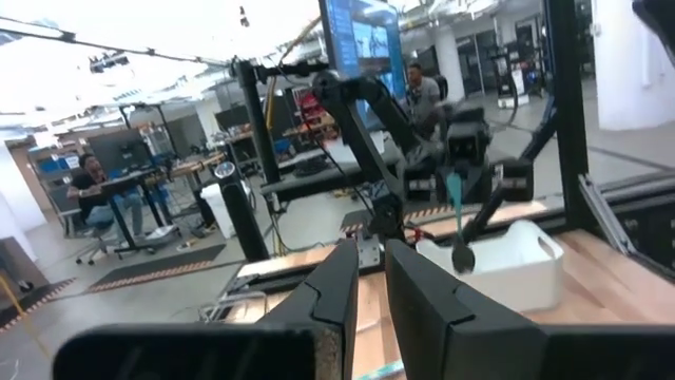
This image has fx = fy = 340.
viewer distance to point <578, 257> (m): 0.58
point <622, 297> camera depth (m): 0.47
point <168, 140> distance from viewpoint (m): 5.04
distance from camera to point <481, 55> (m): 4.80
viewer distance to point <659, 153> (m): 3.02
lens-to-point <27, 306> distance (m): 3.53
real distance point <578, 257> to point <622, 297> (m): 0.12
